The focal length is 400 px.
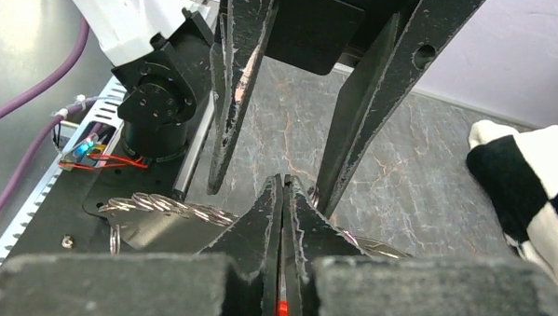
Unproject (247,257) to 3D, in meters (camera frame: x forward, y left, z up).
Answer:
(0.079, 0.006, -0.019)

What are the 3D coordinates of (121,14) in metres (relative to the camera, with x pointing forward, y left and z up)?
(0.293, 0.116, 0.106)

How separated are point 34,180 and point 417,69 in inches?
14.41

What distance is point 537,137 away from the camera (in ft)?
1.517

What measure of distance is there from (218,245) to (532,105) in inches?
30.45

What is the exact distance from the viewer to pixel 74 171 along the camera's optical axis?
1.270 feet

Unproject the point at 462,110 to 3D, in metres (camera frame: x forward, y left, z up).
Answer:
(0.620, -0.288, 0.075)

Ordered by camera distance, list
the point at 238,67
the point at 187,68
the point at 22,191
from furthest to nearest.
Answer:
the point at 22,191 → the point at 187,68 → the point at 238,67

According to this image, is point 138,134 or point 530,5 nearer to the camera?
point 138,134

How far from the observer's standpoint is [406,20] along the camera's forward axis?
13.9 cm

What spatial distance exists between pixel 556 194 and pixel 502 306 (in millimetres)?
459

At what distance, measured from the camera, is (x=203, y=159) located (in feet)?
1.457

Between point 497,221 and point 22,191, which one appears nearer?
point 22,191

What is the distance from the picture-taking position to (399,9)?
0.515 ft

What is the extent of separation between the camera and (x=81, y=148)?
1.302 feet

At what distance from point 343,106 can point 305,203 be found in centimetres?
8.1

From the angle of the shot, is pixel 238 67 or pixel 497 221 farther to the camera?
pixel 497 221

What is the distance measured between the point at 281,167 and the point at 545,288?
0.431m

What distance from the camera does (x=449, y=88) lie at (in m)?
0.694

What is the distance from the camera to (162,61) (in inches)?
12.23

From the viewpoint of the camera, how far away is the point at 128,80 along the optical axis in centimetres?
33.1

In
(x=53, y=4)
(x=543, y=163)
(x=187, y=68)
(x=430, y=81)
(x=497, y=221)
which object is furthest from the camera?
(x=430, y=81)

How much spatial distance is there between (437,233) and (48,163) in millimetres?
416
